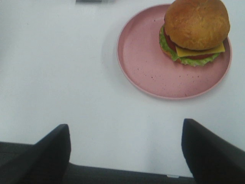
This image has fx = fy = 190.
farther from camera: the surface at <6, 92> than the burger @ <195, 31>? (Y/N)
Y

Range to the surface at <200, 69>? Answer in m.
about 0.366 meters

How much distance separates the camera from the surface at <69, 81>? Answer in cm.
about 37.7 centimeters

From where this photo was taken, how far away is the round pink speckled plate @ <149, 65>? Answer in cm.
about 37.9 centimeters

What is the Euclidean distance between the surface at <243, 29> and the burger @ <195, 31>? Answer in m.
about 0.180 meters

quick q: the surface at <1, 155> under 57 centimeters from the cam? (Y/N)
Y

